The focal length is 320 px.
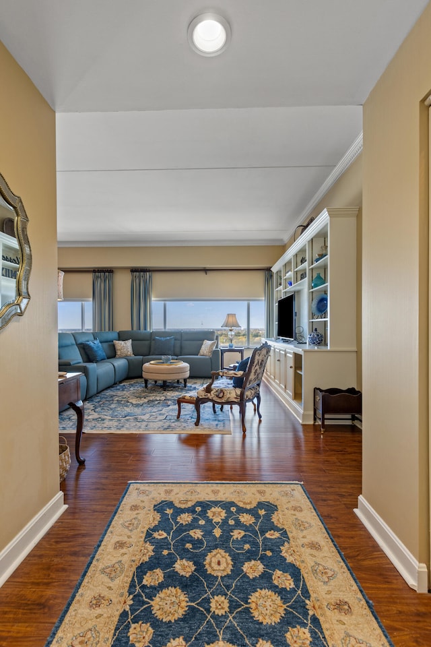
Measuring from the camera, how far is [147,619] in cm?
124

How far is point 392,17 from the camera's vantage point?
143 cm

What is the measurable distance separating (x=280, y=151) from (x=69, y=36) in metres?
2.37

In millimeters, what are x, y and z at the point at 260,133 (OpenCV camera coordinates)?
(432, -1828, 3051)

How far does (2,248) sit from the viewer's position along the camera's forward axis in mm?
1486

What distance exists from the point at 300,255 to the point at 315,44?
3970mm

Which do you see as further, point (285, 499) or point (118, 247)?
point (118, 247)

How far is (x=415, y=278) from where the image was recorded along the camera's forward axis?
1.43 metres

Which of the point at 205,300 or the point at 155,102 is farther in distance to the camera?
the point at 205,300

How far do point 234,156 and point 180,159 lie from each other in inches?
23.8

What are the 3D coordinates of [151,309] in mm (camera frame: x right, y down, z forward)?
(-1528, -348, 7598)

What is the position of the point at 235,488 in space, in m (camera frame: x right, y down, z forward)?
(0.14, 1.18, 2.25)

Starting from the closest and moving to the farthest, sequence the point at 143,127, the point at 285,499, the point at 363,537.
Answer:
the point at 363,537
the point at 285,499
the point at 143,127

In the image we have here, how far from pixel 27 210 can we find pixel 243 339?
250 inches

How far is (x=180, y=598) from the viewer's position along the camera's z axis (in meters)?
1.35

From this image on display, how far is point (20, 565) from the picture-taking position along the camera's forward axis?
1.55 meters

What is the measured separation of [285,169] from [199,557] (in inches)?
153

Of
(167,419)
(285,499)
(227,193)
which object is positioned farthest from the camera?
(227,193)

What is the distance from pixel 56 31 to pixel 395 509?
9.37 ft

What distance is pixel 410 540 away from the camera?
1.46m

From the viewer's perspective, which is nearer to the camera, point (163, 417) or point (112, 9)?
point (112, 9)

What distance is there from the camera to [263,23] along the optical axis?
1.48 m

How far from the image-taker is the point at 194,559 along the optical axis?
158 centimetres
